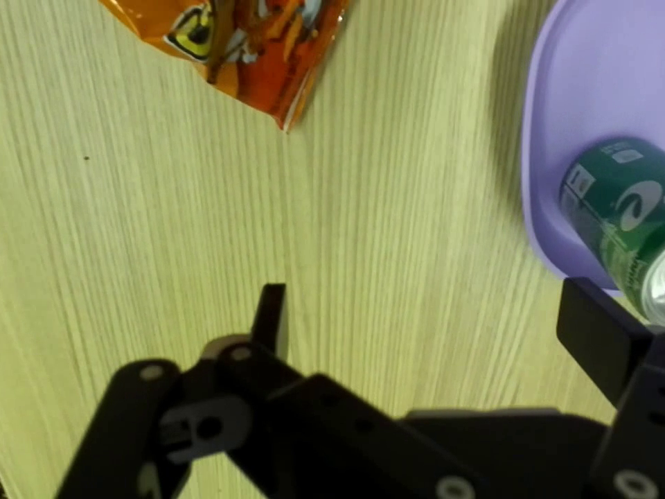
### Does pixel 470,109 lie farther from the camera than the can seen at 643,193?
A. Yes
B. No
A. Yes

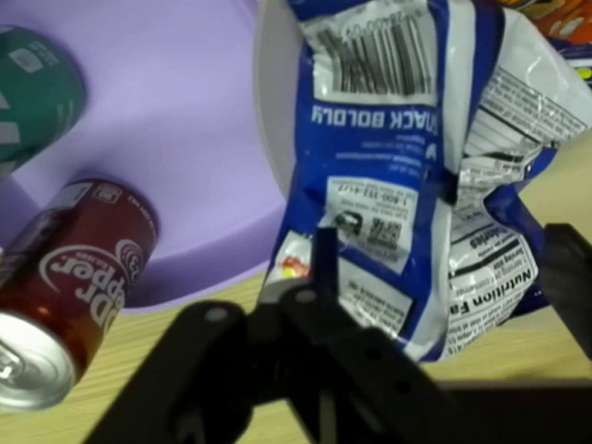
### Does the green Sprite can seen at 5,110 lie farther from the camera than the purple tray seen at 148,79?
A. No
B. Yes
A. No

